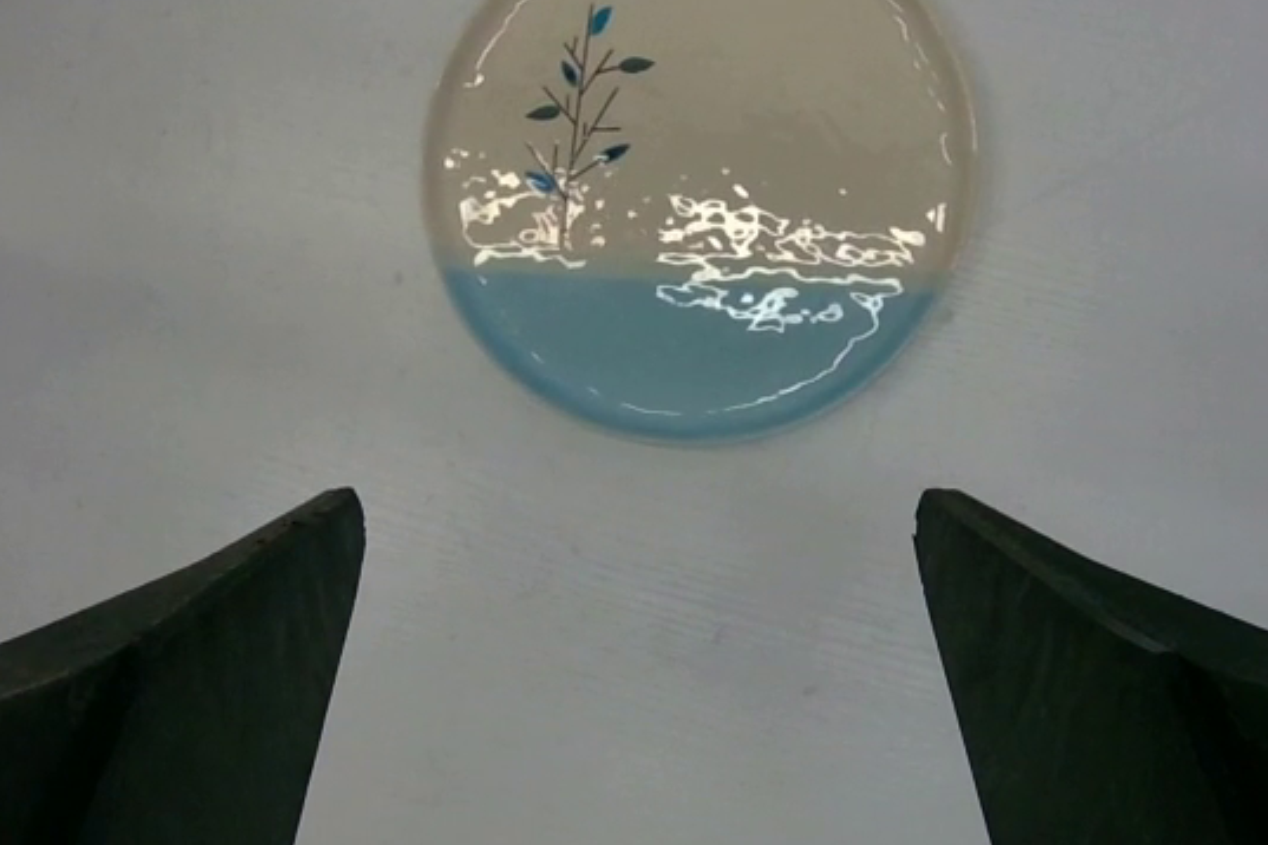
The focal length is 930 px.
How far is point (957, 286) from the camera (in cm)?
33.9
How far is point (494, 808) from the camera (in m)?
0.36
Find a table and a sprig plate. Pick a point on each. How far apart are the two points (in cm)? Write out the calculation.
Table: pixel (116, 152), depth: about 39.2 cm
Sprig plate: pixel (695, 164), depth: about 35.2 cm
Difference across the image: about 24.4 cm
Depth difference = 39.2 - 35.2 = 4.0 cm
Total distance = sqrt(difference across the image^2 + depth difference^2) = sqrt(24.4^2 + 4.0^2) = 24.7 cm
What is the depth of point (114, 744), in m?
0.08
